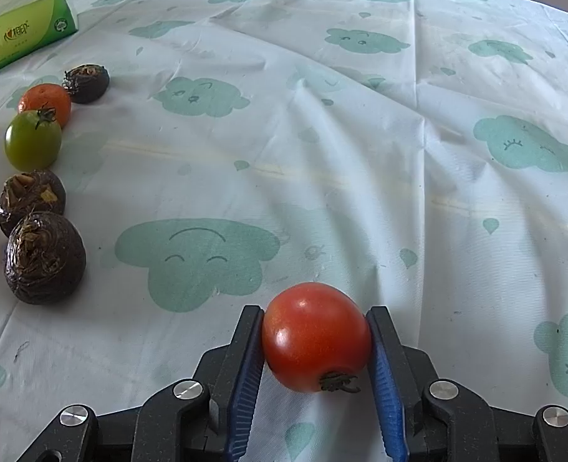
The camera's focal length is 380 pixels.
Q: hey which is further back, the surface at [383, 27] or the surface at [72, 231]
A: The surface at [383, 27]
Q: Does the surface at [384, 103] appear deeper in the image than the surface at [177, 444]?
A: Yes
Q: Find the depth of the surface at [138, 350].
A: Approx. 12.7 cm
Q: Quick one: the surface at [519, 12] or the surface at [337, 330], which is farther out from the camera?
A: The surface at [519, 12]
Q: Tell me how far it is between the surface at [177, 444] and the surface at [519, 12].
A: Approx. 50.0 cm
